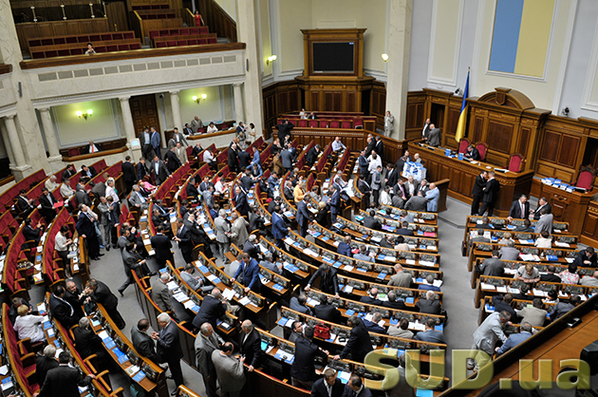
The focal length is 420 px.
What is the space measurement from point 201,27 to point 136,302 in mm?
13574

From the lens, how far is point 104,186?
37.6ft

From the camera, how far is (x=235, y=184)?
11586 millimetres

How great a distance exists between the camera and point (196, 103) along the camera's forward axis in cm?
1959

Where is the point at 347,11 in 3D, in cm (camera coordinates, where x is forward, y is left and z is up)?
(1980, -230, 877)

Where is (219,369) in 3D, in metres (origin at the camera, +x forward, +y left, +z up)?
(5.21, 0.98, -2.12)

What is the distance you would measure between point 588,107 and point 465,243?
523 cm

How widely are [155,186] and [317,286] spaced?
22.8ft

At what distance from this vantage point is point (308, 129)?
58.4ft

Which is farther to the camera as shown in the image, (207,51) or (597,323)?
(207,51)

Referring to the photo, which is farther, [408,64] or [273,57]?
[273,57]

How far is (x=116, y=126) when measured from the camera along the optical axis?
18.1 meters

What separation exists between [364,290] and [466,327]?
6.51ft

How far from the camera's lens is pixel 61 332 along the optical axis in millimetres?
6059

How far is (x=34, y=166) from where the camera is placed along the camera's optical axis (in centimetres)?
1422

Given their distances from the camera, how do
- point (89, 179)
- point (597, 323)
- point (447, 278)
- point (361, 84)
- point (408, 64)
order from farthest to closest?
point (361, 84) → point (408, 64) → point (89, 179) → point (447, 278) → point (597, 323)

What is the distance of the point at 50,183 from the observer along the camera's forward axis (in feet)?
39.9

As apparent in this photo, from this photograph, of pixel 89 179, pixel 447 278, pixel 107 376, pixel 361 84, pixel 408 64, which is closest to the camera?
pixel 107 376

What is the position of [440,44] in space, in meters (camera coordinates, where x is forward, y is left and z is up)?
(15.48, -5.22, 5.67)

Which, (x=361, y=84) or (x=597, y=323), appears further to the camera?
(x=361, y=84)

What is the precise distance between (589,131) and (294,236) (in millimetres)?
8474

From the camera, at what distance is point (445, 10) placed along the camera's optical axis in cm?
1504

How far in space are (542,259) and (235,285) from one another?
236 inches
